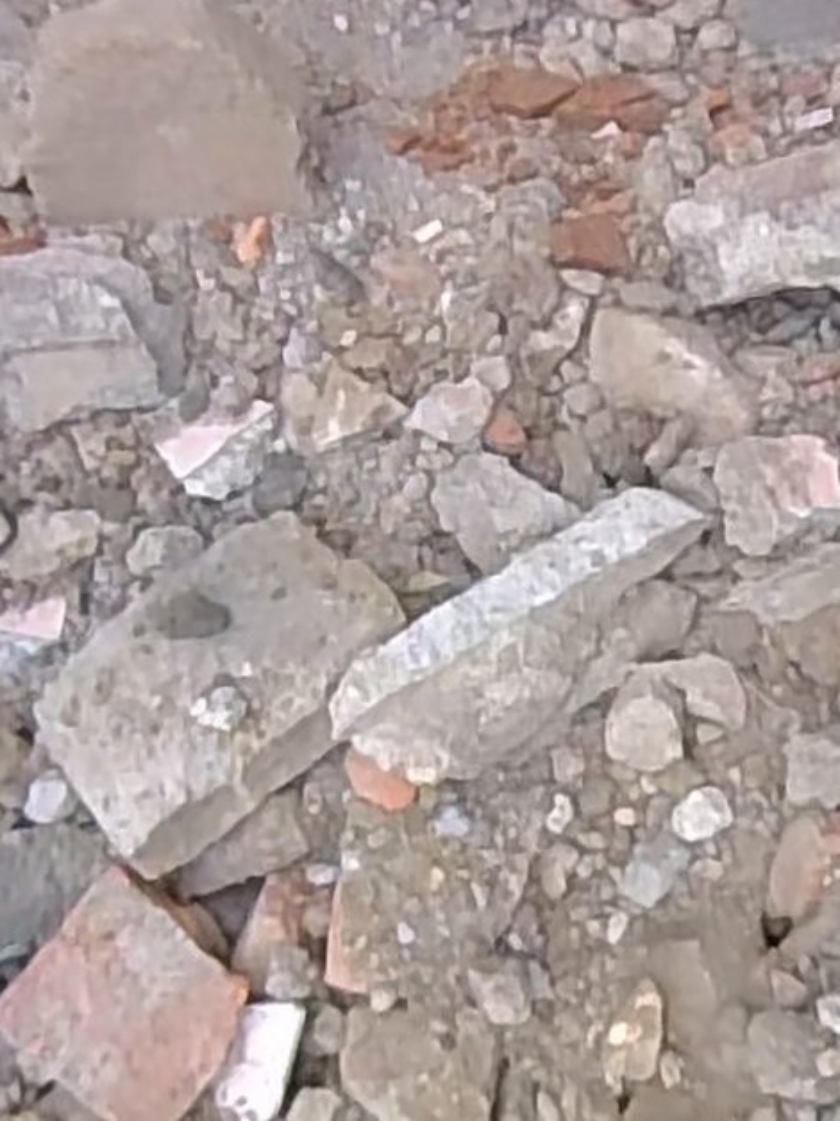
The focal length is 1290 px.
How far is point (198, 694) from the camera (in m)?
0.596
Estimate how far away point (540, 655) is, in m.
0.595
